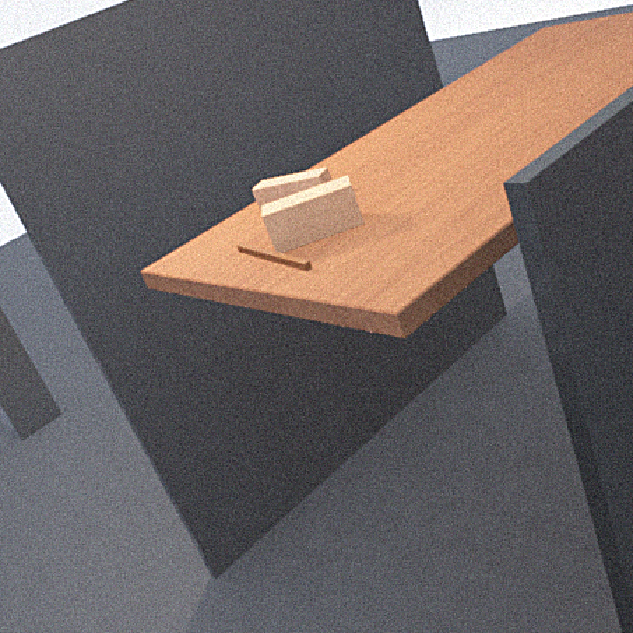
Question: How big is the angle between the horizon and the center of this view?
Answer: Approx. 24 degrees

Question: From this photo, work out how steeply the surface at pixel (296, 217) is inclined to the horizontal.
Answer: Approx. 90 degrees

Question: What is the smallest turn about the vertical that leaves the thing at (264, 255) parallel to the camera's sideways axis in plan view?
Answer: Approx. 56 degrees

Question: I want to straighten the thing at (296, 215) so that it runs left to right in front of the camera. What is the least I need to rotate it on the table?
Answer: Approx. 3 degrees

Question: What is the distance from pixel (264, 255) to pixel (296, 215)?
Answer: Approx. 6 cm

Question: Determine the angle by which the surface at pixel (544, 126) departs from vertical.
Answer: Approx. 90 degrees

